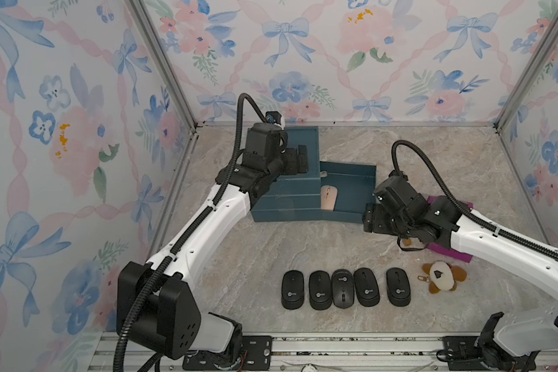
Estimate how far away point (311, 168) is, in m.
0.826
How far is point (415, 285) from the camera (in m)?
0.854
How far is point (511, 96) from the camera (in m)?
1.157
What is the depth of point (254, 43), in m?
1.017
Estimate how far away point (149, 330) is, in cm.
42.9
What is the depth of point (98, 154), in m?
0.758
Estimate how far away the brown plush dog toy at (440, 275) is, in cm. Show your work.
True size: about 8.4 cm
Endpoints: (428, 286), (451, 264)
Apparent size = sqrt((451 - 428)^2 + (286 - 264)^2) = 32 px
Focal length: about 320 px
Depth = focal length * true size / apparent size = 320 * 8.4 / 32 = 84.0 cm
